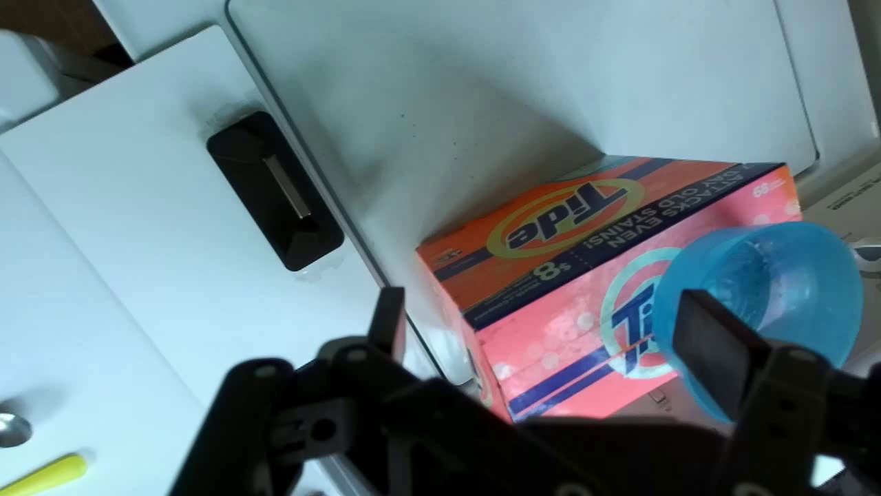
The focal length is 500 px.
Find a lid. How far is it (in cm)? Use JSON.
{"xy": [481, 83], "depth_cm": 48.6}
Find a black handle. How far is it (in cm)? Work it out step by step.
Pixel: (275, 193)
Edge pixels: (233, 124), (318, 259)
Size in the image = sqrt((318 - 233)^2 + (259 - 124)^2) = 160 px
Physical size: about 13.5 cm
Depth = focal length * physical size / size in the image = 500 * 13.5 / 160 = 42.2 cm
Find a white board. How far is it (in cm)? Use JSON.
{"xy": [172, 207], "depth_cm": 44.6}
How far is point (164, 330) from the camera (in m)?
0.47
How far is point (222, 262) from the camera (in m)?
0.46
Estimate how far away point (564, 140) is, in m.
0.52
